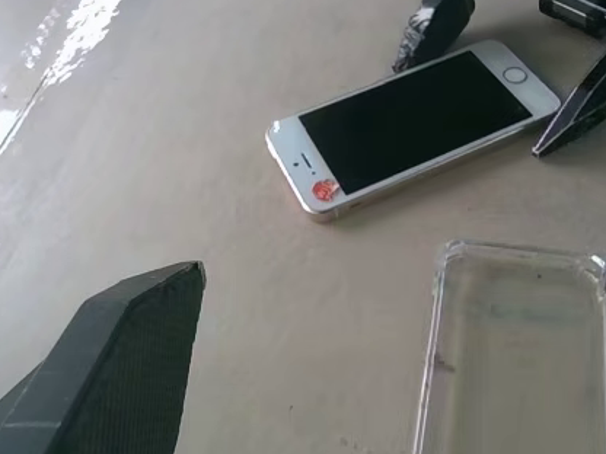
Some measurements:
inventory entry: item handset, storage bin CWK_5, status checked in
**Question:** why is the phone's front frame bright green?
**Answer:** it's not green, it's white

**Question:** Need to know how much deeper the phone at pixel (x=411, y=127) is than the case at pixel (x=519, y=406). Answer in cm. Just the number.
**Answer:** 7.1

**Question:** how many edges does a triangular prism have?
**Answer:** nine edges

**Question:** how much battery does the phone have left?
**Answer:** i can't tell the battery level from this photo.

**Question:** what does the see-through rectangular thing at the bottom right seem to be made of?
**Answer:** it looks like it's made of clear plastic.

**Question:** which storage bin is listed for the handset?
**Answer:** the handset is listed in storage bin CWK_5.

